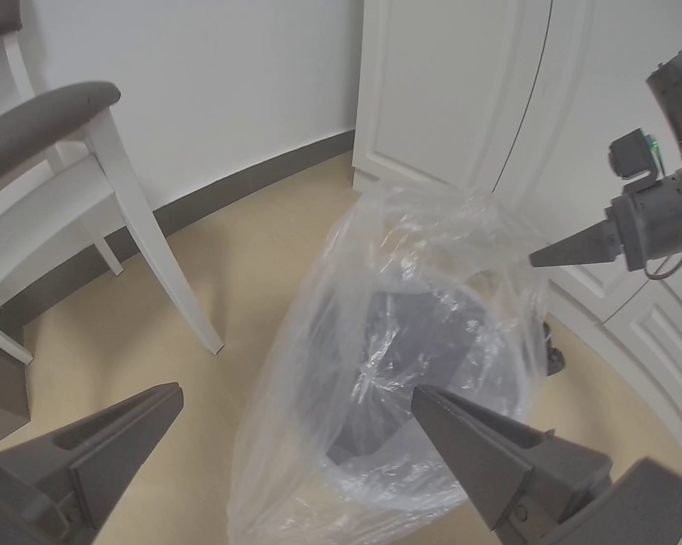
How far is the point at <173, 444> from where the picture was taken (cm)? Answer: Approximately 30.6 cm
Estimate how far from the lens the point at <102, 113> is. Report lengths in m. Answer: Approximately 0.116 m
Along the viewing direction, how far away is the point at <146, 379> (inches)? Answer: Approximately 14.3 in
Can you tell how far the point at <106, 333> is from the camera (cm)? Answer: Approximately 39.5 cm
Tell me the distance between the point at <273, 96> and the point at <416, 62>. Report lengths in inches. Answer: Approximately 15.8 in
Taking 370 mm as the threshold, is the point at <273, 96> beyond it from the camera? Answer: Yes
